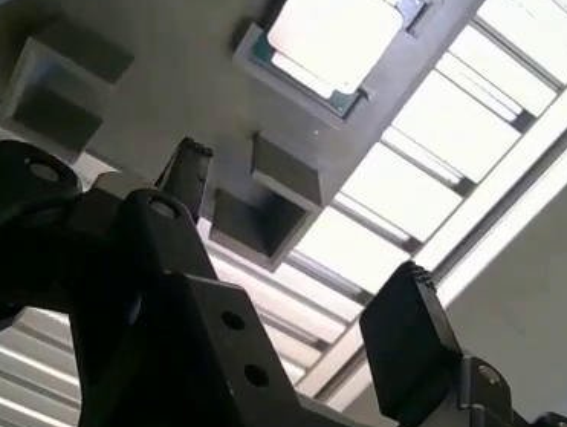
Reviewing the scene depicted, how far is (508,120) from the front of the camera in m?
0.279

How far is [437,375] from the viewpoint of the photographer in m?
0.119

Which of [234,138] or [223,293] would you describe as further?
[234,138]

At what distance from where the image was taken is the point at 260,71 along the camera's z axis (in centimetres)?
24.7

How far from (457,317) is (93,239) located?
137.3cm

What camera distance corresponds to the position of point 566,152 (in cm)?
28.5

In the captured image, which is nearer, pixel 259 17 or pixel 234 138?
pixel 259 17

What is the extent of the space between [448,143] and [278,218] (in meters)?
0.086

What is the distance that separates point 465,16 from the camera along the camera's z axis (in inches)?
9.79

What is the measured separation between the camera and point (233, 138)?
0.273 meters

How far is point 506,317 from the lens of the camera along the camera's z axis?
138.4 cm

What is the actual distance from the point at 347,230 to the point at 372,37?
101 mm

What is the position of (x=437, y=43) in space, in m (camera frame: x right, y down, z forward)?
(0.064, -0.070, 0.253)

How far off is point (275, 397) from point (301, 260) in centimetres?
23.8

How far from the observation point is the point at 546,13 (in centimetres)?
25.7

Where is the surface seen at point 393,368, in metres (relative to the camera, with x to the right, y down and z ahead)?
(0.024, 0.034, 0.132)

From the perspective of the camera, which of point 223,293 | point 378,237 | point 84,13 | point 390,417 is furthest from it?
point 378,237

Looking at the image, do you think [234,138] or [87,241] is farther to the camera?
[234,138]

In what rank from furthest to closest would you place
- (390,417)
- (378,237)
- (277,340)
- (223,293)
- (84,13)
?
(277,340), (378,237), (84,13), (390,417), (223,293)

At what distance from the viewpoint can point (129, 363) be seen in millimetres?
86

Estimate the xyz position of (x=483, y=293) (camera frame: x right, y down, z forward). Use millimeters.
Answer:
(449, 179, 1348)

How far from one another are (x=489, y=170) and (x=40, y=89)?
0.205m

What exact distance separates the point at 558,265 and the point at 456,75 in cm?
118.3
